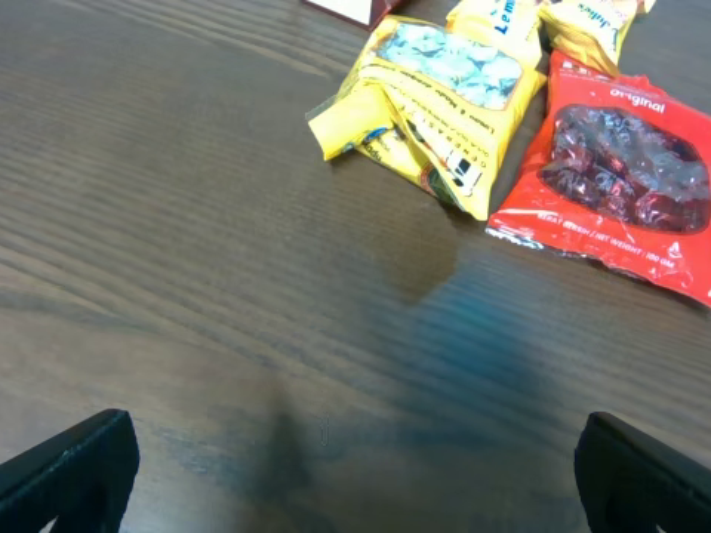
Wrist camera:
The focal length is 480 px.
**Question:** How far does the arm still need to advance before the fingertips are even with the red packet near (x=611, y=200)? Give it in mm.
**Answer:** ~148 millimeters

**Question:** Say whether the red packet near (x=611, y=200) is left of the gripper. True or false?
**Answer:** False

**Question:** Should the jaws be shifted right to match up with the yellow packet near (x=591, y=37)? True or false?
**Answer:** True

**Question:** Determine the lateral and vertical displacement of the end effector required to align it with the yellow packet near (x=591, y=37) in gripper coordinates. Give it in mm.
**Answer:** Right by 148 millimeters, up by 70 millimeters

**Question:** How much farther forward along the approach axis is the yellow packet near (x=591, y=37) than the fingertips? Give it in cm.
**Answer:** ~25.8 centimeters

